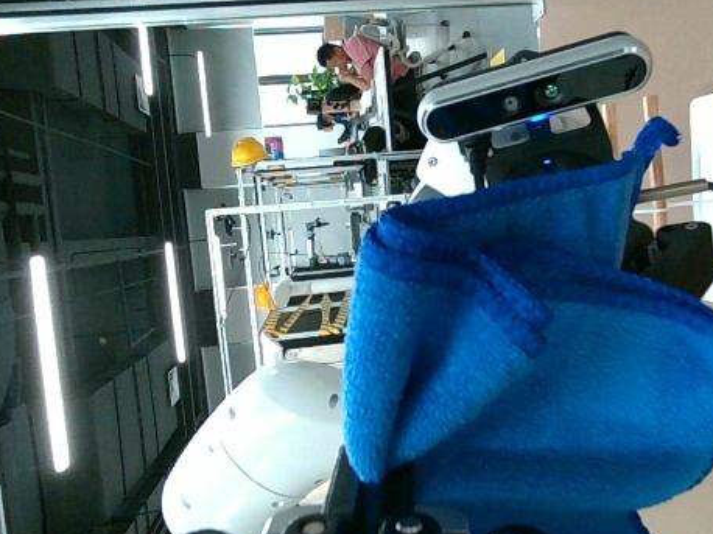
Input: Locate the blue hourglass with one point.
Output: not in frame
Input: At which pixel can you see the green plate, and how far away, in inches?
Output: can't see any green plate
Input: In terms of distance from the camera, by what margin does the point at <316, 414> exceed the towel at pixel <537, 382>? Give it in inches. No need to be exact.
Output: about 10in
